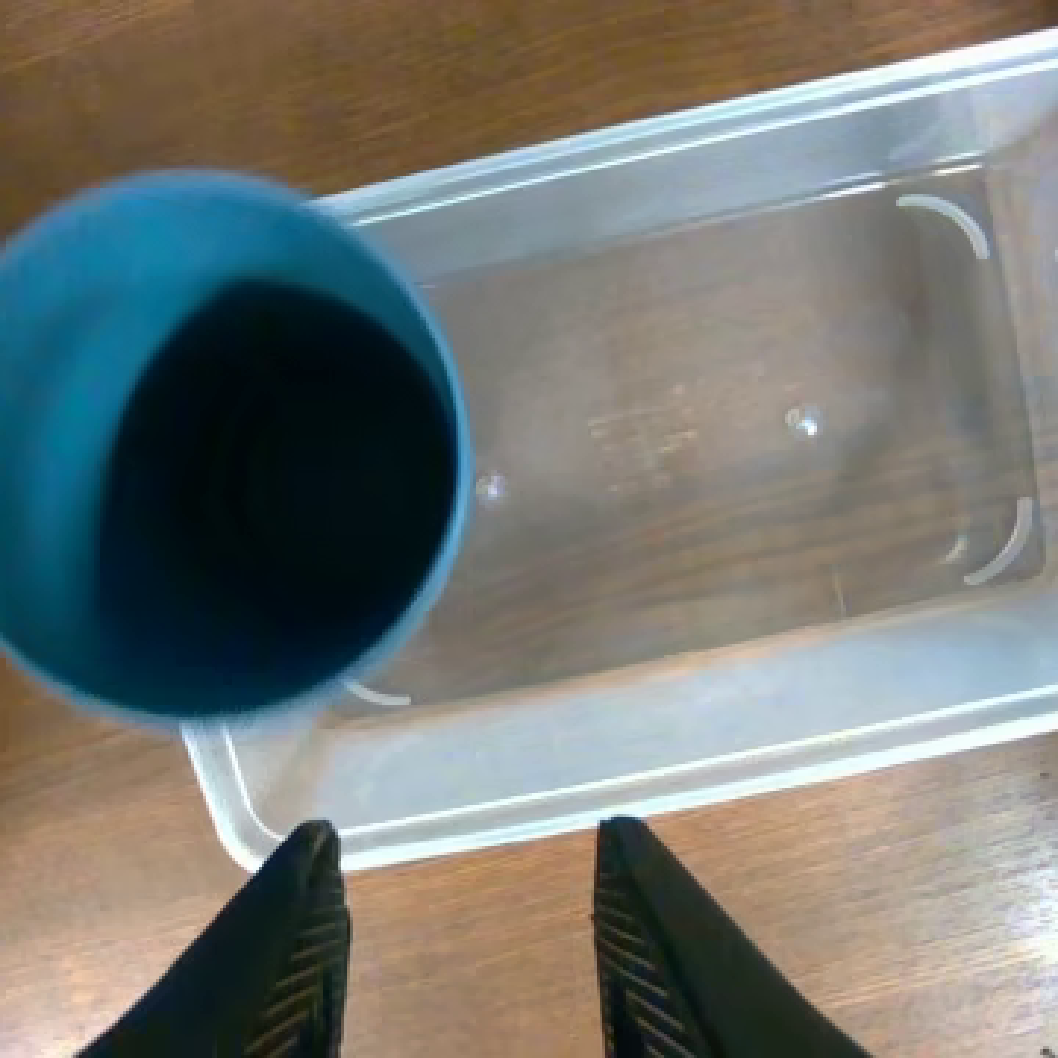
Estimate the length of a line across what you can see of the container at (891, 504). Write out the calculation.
Real size ≈ 18.7 cm
Edges: (654, 117), (799, 783)
Apparent size = √((799 − 654)² + (783 − 117)²) = 682 px
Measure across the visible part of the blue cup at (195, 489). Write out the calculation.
Real size ≈ 9.5 cm
Edges: (195, 174), (195, 718)
Apparent size = 718 − 174 = 544 px
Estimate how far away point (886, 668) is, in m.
0.333
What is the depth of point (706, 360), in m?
0.356
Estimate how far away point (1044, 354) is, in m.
0.339
